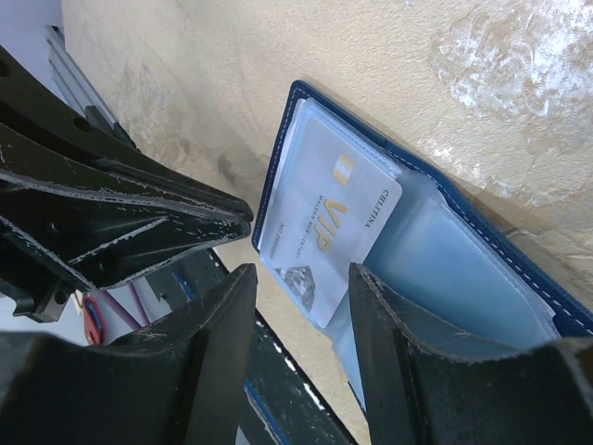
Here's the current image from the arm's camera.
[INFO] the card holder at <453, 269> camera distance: 11.5 centimeters.
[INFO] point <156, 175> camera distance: 15.6 centimeters.
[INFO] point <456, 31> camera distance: 11.4 centimeters.
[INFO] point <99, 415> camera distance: 4.4 centimeters.
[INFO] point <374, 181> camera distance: 13.4 centimeters.
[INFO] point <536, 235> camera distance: 10.9 centimeters.
